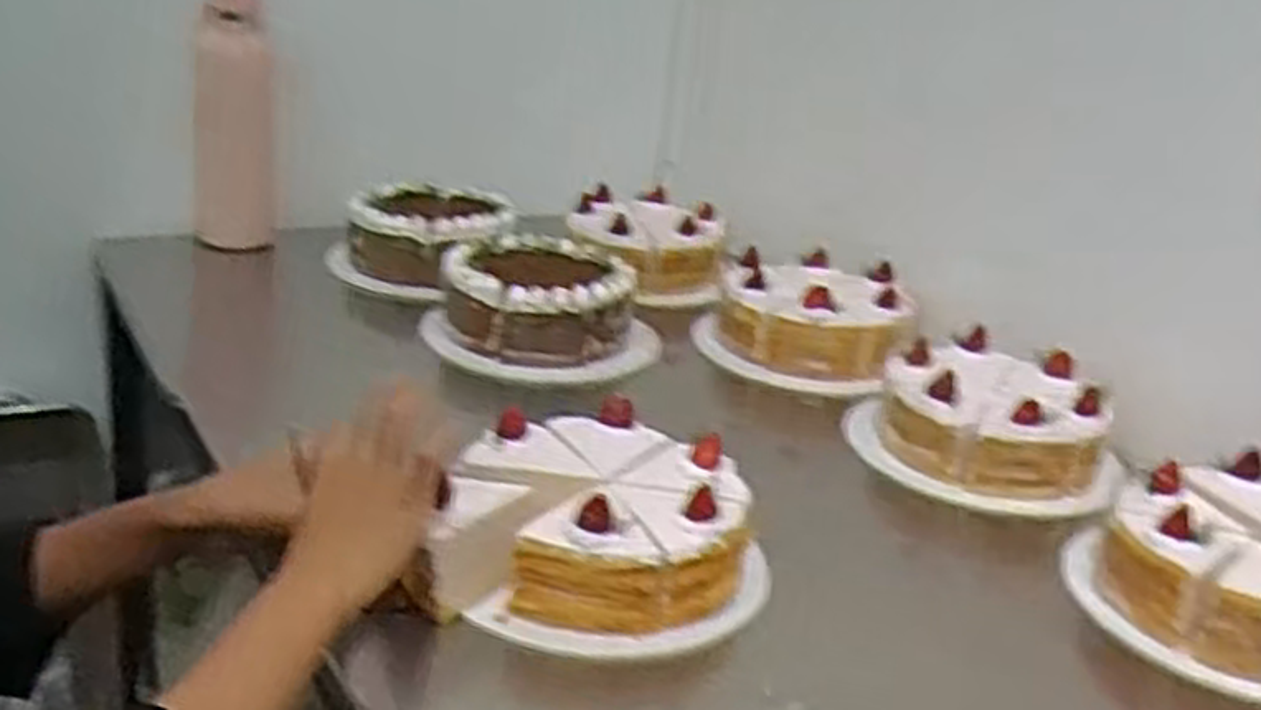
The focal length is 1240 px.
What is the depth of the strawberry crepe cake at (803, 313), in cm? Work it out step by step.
Edges: (718, 295), (913, 334)
Actual size ≈ 18.6 cm
Size in the image = √((913 - 718)² + (334 - 295)²) = 199 px
Depth = focal length × actual size / size in the image = 1240 × 18.6 / 199 = 115.9 cm
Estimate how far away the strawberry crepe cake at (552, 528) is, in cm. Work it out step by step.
Edges: (379, 596), (767, 596)
Actual size ≈ 23.6 cm
Size in the image = 767 - 379 = 388 px
Depth = focal length × actual size / size in the image = 1240 × 23.6 / 388 = 75.4 cm
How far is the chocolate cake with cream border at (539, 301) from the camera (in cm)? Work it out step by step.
Edges: (418, 327), (662, 342)
Actual size ≈ 21.8 cm
Size in the image = √((662 - 418)² + (342 - 327)²) = 244 px
Depth = focal length × actual size / size in the image = 1240 × 21.8 / 244 = 110.8 cm
